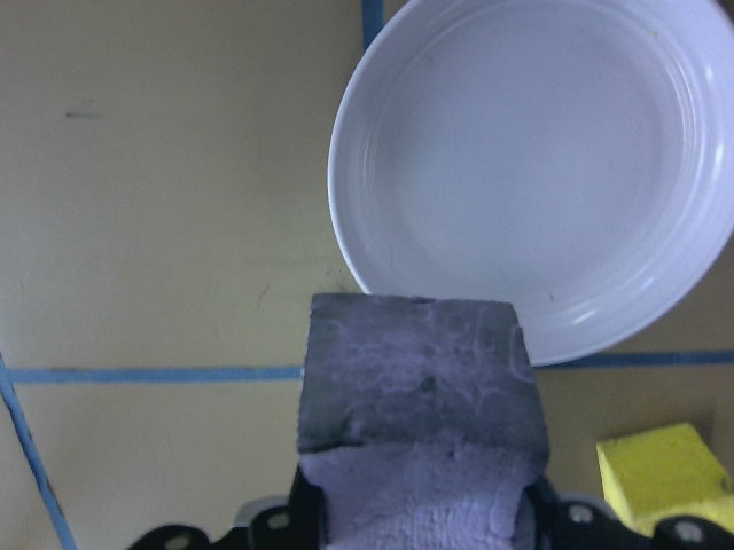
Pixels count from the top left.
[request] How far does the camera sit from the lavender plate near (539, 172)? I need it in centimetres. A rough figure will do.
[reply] 27 centimetres
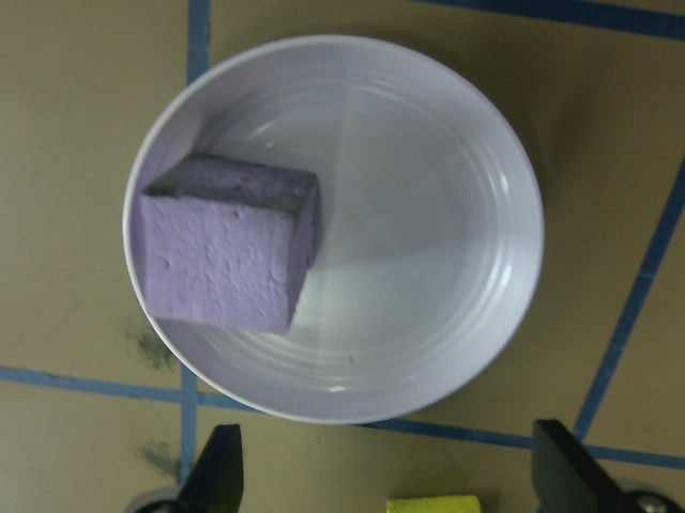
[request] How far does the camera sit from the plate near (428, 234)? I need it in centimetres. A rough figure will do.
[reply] 25 centimetres
